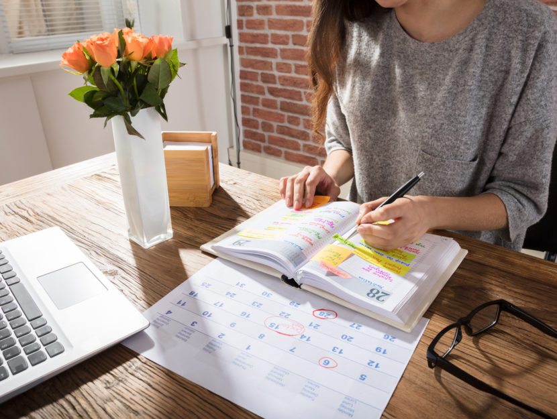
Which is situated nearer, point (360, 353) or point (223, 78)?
point (360, 353)

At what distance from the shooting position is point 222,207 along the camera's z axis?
3.06ft

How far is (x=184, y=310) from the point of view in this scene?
0.61 m

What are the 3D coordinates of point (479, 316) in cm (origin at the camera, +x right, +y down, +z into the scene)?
(28, 15, 60)

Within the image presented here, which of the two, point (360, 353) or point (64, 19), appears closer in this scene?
point (360, 353)

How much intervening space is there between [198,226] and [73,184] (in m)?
0.40

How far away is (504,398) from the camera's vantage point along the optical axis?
0.46 meters

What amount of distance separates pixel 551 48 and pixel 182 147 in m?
0.77

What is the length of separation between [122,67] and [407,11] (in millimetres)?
719

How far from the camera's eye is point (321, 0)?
106 cm

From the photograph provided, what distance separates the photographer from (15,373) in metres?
0.48

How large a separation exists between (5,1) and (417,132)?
1939 millimetres

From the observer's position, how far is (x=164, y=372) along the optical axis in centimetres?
51

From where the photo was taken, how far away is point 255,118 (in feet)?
8.91

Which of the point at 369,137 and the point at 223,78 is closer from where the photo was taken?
the point at 369,137

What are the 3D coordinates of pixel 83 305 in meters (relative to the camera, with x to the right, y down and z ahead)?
(-0.28, 0.14, 0.60)

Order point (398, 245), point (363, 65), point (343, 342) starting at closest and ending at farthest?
point (343, 342), point (398, 245), point (363, 65)

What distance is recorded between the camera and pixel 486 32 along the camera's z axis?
2.91 ft

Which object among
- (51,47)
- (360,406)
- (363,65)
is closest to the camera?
(360,406)

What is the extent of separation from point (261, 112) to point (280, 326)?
2227mm

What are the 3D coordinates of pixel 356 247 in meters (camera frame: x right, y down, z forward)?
(0.13, 0.06, 0.72)

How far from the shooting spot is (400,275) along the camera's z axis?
0.65 m

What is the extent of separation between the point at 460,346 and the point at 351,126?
2.32 feet
